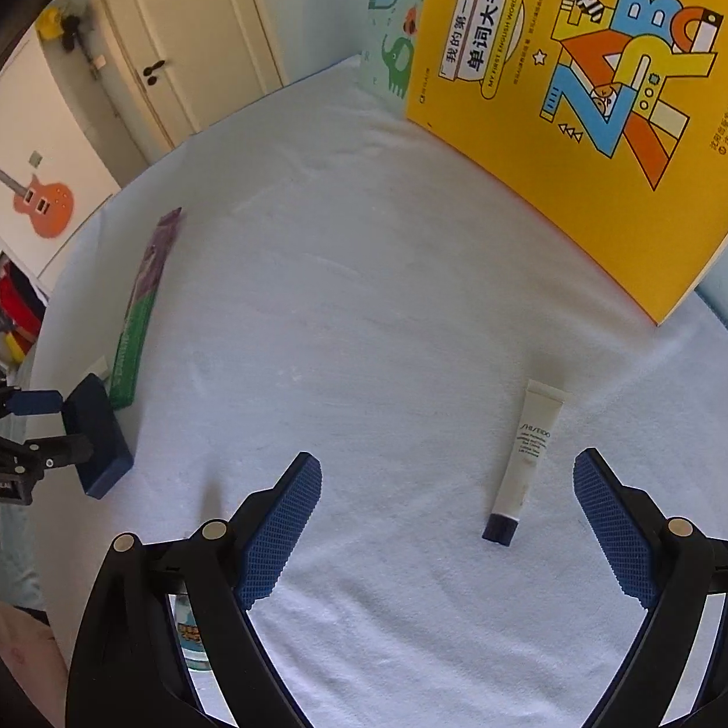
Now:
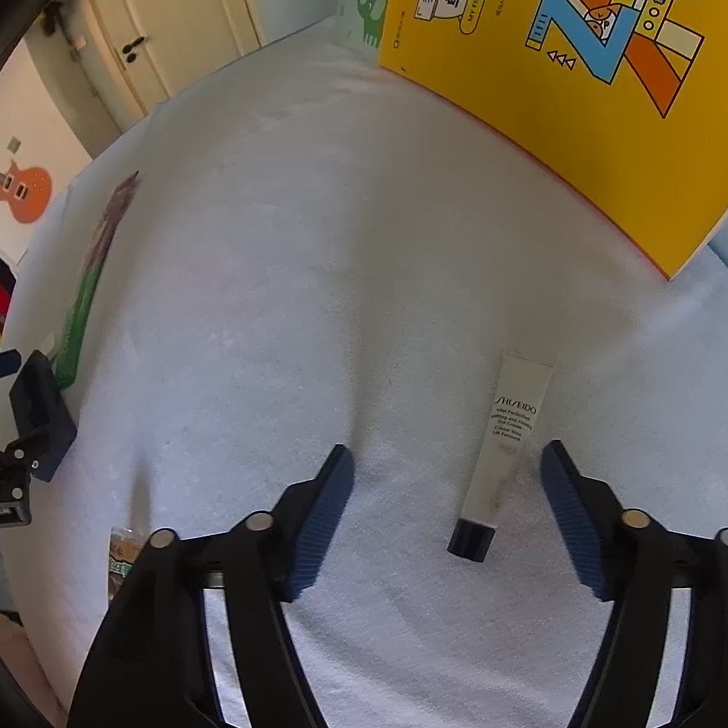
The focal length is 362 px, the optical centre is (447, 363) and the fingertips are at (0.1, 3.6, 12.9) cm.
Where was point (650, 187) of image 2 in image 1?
[641, 248]
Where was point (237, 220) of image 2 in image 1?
[292, 266]
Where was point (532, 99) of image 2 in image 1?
[545, 167]
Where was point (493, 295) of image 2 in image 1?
[514, 343]
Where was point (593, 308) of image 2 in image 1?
[593, 351]
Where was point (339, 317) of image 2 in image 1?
[392, 360]
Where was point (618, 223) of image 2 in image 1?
[615, 277]
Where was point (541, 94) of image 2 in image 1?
[553, 163]
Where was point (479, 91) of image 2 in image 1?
[499, 155]
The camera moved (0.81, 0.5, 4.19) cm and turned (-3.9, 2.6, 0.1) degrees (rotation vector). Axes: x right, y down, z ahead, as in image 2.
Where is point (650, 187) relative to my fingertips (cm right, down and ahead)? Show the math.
In image 1: (641, 248)
Lens distortion: too large to triangulate
Estimated depth ≈ 13.5 cm
Right of the camera ≈ 9.5 cm
Down from the camera ≈ -8.2 cm
From the fingertips = (right, down, depth) − fingertips = (9.5, -8.2, 13.5) − (0.1, 3.6, 12.9) = (9.4, -11.8, 0.6) cm
Is that point where the fingertips would close? no
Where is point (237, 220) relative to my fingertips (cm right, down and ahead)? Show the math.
In image 1: (292, 266)
Lens distortion: too large to triangulate
Estimated depth ≈ 17.6 cm
Right of the camera ≈ -12.5 cm
Down from the camera ≈ -8.5 cm
From the fingertips = (right, down, depth) − fingertips = (-12.5, -8.5, 17.6) − (0.1, 3.6, 12.9) = (-12.6, -12.1, 4.7) cm
Is that point where the fingertips would close? no
